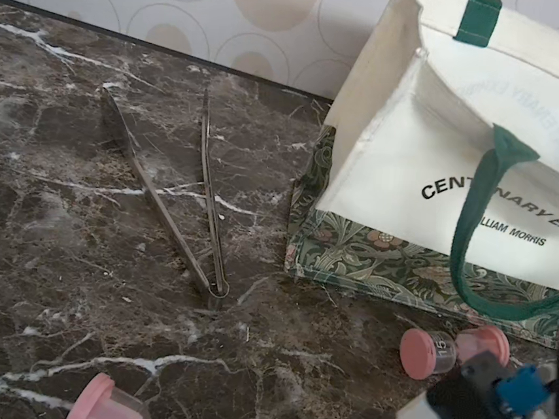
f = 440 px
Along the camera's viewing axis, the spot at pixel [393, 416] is 0.37 m out.
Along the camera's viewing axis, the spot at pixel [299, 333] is 0.39 m out.
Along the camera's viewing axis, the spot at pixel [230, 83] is 0.57 m out.
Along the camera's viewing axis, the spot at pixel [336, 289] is 0.43 m out.
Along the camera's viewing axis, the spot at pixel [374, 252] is 0.41 m out.
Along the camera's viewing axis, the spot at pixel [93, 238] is 0.39 m out.
